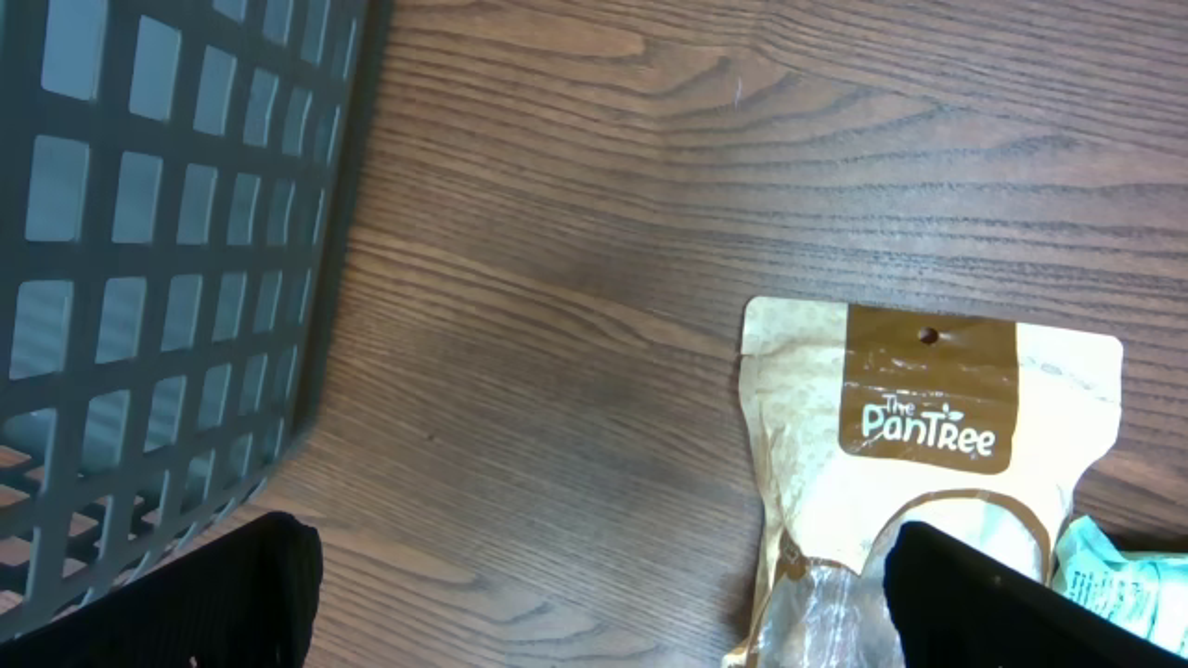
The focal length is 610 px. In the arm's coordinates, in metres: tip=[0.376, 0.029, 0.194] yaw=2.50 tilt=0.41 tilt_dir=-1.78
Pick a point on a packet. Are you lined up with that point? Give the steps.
Packet: at (934, 418)
Spot straight below the gripper: (670, 372)
Error right in the image ~ 0.111 m
Error up in the image ~ -0.011 m
Image right, in the arm's axes = (cos(yaw), sin(yaw)) = (cos(2.50), sin(2.50)) = (-0.801, 0.598)
Image up, in the arm's axes = (-sin(yaw), cos(yaw)) = (-0.598, -0.801)
Move = error right * image right + error up * image up = 0.111 * (-0.801, 0.598) + (-0.011) * (-0.598, -0.801) = (-0.082, 0.075) m
Target = tip + move = (0.376, 0.029) + (-0.082, 0.075) = (0.294, 0.104) m
Distance to move = sqrt((-0.082)**2 + 0.075**2) = 0.111 m
Lined up (within 0.02 m)? 0.111 >= 0.02, so no
